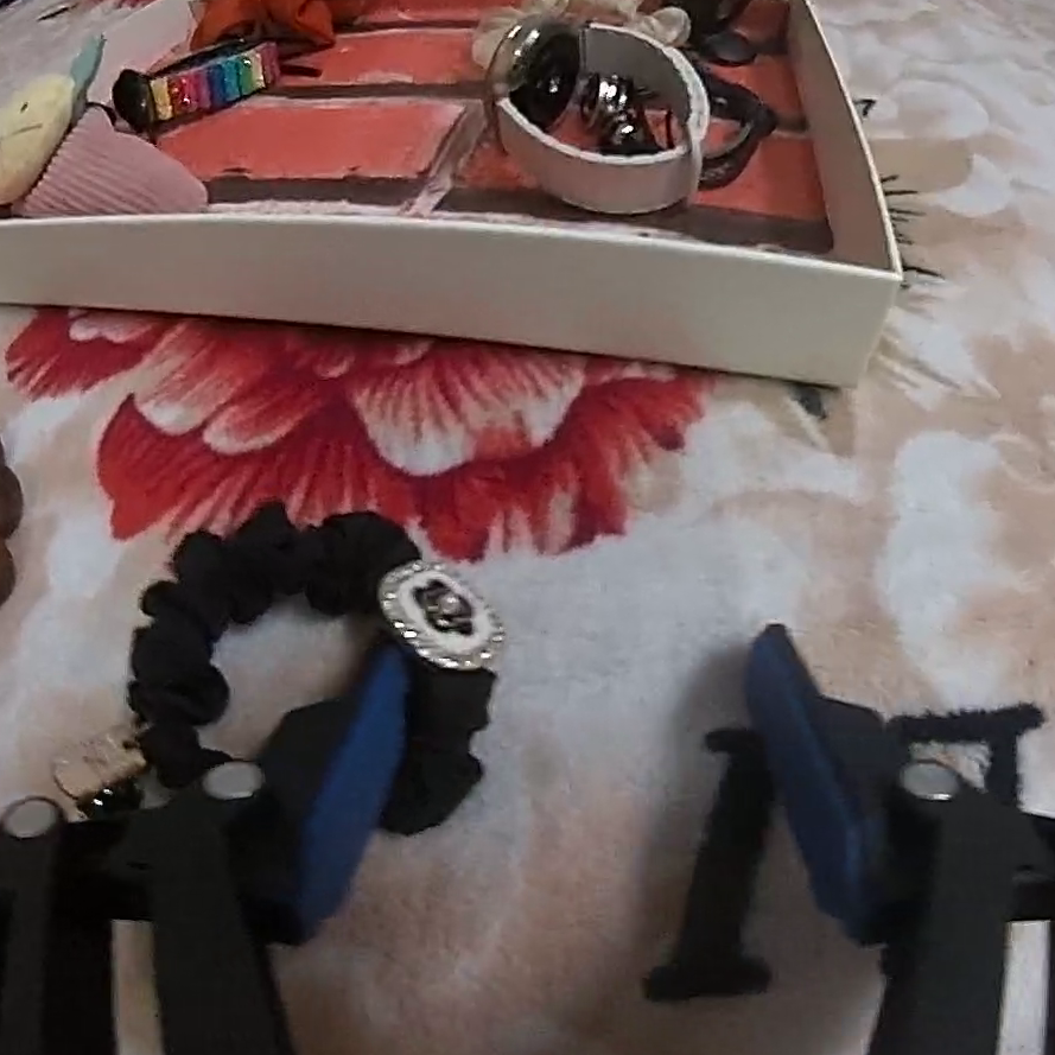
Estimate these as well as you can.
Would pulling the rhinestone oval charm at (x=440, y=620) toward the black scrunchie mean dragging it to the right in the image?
No
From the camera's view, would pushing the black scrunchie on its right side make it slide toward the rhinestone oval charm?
No
